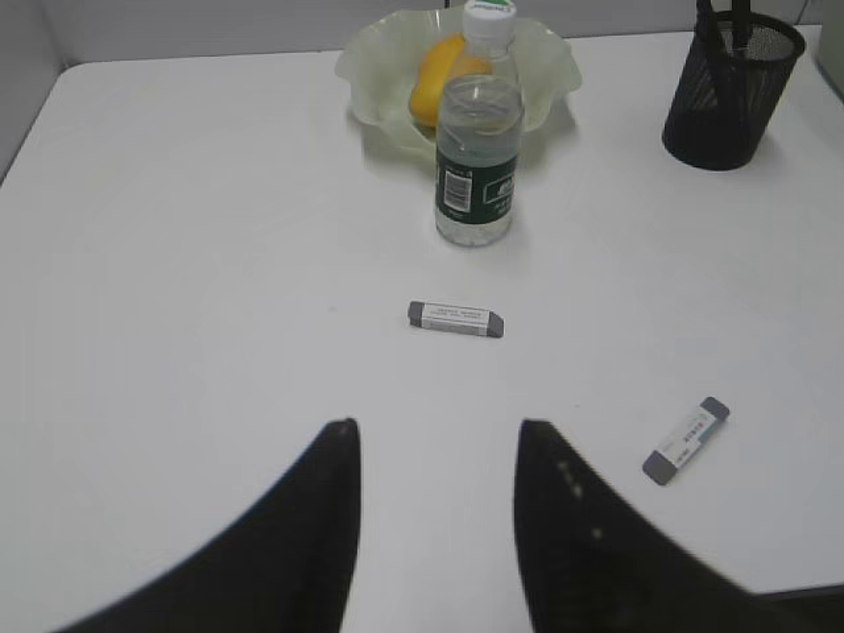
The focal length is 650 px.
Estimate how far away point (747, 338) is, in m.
0.43
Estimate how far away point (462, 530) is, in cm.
34.9
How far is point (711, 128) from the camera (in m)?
0.52
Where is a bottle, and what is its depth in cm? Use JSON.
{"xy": [479, 119], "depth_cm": 41.3}
